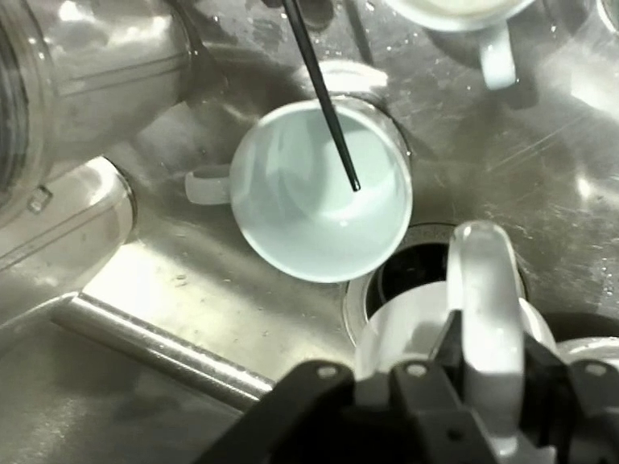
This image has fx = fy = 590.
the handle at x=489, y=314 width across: 17 mm
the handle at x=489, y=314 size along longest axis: 59 mm
